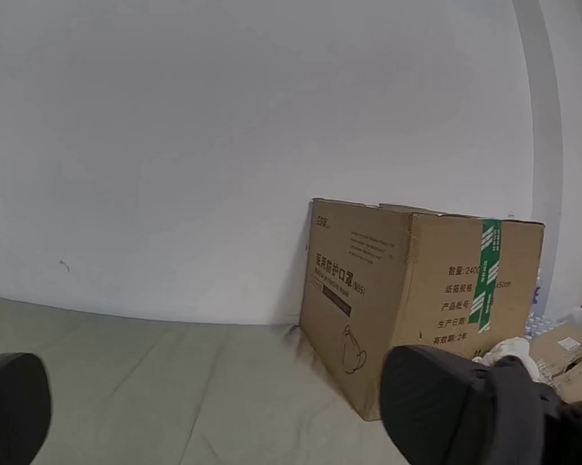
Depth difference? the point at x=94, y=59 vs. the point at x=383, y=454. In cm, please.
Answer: 34.1 cm more distance.
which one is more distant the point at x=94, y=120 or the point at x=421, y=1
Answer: The point at x=421, y=1 is the more distant one.
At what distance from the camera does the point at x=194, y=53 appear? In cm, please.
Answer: Roughly 101.6 cm from the viewpoint.
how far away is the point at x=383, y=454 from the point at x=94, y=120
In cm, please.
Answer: Estimated: 131.4 cm.
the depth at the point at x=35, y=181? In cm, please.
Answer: Approximately 91.2 cm.
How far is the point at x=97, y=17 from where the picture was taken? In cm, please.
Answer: 88.0 cm.
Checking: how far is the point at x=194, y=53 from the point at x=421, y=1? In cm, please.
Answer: roughly 116.3 cm
